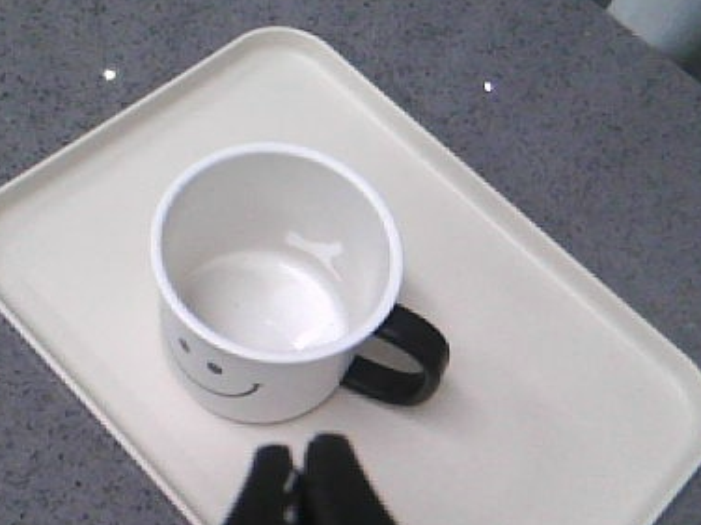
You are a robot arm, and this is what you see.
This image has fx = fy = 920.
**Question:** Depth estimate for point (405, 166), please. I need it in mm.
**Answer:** 471 mm.

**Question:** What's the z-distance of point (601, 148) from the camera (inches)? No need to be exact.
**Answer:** 20 in.

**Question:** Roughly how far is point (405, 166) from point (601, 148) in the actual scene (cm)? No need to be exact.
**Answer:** 11 cm.

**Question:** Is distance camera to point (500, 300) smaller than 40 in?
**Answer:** Yes.

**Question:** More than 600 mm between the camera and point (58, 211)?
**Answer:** No.

